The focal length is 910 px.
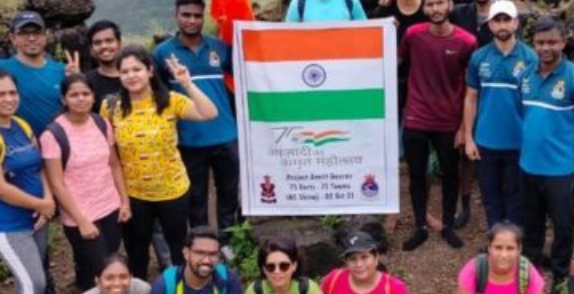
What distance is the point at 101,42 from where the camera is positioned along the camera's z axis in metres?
6.49

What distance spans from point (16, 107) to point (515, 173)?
346cm

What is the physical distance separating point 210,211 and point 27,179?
293 cm

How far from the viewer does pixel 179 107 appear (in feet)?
20.1

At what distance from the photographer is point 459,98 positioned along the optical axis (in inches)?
268

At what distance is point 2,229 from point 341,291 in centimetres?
216

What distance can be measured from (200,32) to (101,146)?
130 centimetres

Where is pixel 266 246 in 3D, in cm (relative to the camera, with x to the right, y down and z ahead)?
(-12, 59, 541)

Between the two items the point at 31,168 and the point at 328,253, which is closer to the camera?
the point at 31,168

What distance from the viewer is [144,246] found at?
647 cm

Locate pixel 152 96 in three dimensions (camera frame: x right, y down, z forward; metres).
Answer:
(-0.88, -0.33, 6.10)

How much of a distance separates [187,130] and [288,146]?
772mm

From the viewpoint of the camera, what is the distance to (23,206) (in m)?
5.82

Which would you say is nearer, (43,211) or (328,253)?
(43,211)

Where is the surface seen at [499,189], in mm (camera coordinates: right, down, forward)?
(1592, 317, 6698)

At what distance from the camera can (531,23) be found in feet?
26.9

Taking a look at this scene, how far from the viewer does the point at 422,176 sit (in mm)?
7192

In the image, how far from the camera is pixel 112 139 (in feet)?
19.9

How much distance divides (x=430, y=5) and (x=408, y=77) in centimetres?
80

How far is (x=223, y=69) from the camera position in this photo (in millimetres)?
6872

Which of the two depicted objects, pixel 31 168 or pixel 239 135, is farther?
pixel 239 135
